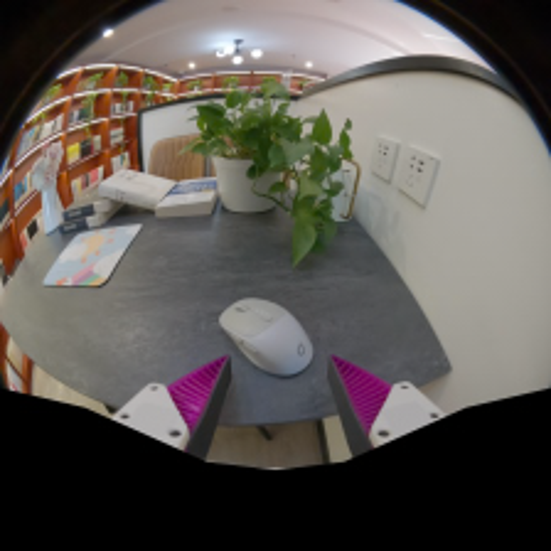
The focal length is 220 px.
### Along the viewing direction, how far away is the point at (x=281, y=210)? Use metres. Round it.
0.49 metres

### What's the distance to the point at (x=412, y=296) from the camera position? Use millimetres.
301 millimetres

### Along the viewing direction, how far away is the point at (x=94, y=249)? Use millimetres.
337 millimetres

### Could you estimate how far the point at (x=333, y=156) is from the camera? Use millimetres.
292 millimetres

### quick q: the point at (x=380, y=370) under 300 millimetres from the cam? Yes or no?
yes

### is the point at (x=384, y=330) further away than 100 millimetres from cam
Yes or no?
yes

